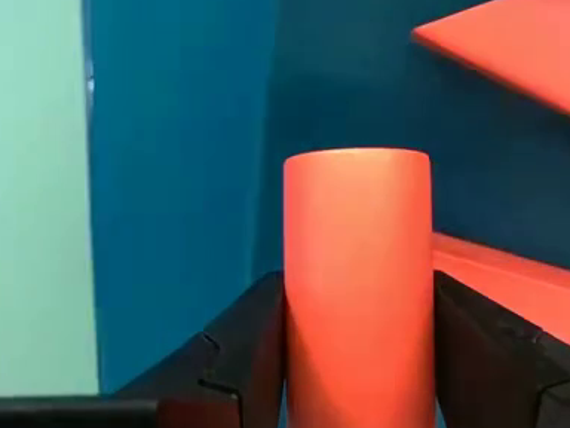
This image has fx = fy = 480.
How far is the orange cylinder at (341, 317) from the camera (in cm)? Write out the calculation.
Actual size ≈ 2.7 cm
Edges: (287, 318), (433, 316)
Apparent size = sqrt((433 - 287)^2 + (318 - 316)^2) = 146 px
Distance = focal length * actual size / apparent size = 480 * 2.7 / 146 = 8.9 cm
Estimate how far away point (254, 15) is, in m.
0.132
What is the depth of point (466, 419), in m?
0.081
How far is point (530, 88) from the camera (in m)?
0.098
